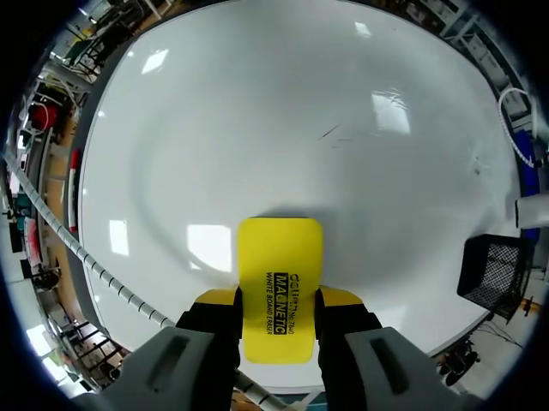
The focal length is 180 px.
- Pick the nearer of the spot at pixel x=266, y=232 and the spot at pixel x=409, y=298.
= spot at pixel x=266, y=232
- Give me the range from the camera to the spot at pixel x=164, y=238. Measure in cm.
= 13.4
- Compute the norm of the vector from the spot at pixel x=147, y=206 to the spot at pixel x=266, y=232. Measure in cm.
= 12.2
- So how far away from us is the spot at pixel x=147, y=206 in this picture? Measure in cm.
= 13.5
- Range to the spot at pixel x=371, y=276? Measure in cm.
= 12.6
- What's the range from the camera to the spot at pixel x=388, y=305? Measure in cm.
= 12.4
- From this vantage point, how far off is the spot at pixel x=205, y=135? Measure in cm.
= 13.4
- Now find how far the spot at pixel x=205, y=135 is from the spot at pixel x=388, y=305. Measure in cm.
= 21.8
